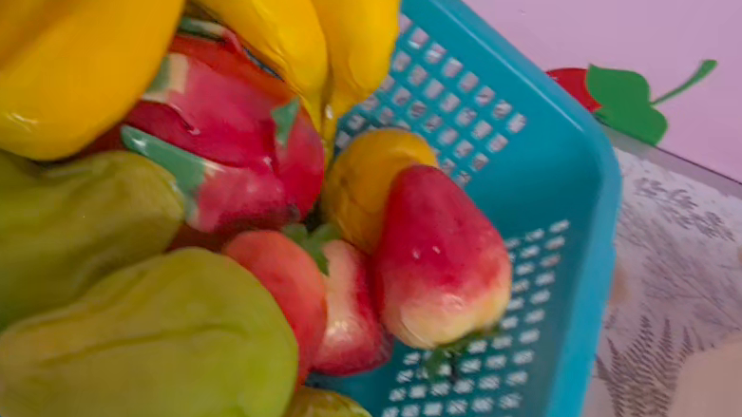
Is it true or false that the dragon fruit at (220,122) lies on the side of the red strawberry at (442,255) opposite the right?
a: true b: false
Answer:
a
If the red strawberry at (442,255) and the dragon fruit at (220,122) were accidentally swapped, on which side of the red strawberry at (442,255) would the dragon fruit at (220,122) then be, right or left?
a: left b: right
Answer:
b
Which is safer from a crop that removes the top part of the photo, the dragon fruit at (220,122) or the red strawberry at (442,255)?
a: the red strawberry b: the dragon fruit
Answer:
a
